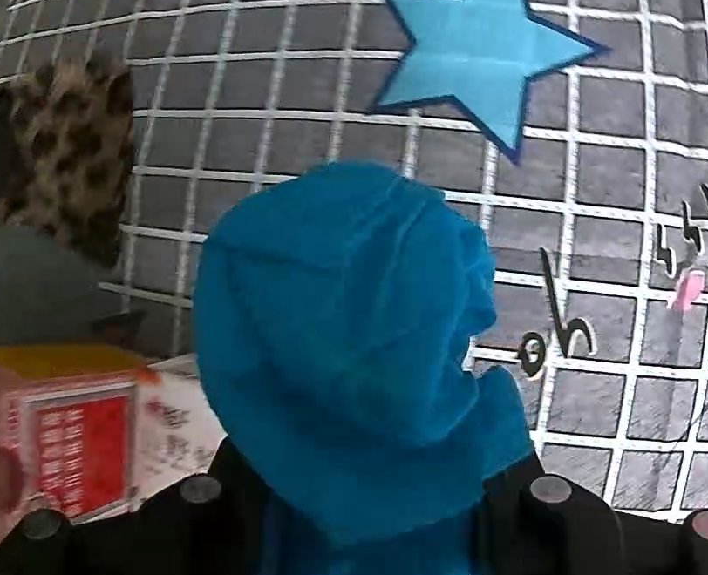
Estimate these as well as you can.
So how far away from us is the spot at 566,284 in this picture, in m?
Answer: It's 0.261 m away.
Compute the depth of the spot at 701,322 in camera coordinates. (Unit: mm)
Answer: It's roughly 239 mm from the lens.
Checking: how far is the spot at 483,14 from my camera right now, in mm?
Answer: About 279 mm.
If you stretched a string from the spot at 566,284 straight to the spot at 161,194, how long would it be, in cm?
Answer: My estimate is 25.2 cm.
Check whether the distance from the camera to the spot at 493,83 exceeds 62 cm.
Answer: Nope.
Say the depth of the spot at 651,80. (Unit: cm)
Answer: The spot at 651,80 sits about 25.0 cm away.
